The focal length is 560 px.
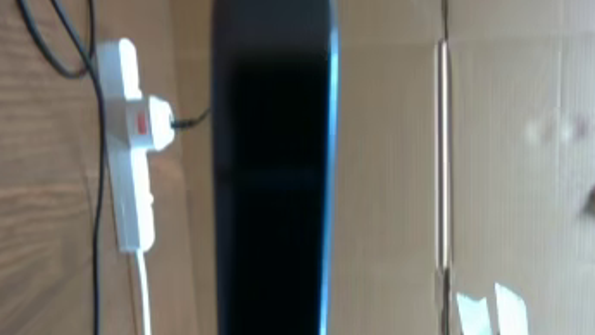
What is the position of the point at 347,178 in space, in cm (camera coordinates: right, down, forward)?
(8.4, 2.1, 96.4)

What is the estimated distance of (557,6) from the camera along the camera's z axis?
3.139ft

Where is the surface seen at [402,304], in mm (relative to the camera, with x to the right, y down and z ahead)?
(186, 244, 983)

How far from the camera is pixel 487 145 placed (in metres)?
0.97

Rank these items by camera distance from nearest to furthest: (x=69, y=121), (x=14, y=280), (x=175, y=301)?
(x=14, y=280) < (x=69, y=121) < (x=175, y=301)

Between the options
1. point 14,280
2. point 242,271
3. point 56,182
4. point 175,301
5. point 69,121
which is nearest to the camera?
point 242,271

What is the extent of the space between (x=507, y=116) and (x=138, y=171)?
2.172ft

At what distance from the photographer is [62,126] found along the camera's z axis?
0.43 m

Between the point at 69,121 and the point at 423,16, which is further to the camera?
the point at 423,16

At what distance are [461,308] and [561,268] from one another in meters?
0.19

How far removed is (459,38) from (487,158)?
0.20m

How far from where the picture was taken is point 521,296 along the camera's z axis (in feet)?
3.25

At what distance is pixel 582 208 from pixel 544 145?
130 millimetres

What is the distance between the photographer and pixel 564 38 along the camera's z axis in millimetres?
961

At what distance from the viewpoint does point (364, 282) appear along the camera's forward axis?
977 millimetres

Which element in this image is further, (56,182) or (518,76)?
(518,76)

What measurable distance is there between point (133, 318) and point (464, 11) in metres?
0.71

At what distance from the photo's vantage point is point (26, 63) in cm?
38.0

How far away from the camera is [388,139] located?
962mm

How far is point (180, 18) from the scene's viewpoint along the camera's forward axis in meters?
0.93

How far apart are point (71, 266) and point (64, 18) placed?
0.20m

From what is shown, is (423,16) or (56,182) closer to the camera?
(56,182)

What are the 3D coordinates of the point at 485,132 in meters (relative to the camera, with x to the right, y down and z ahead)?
(0.315, -0.057, 0.968)
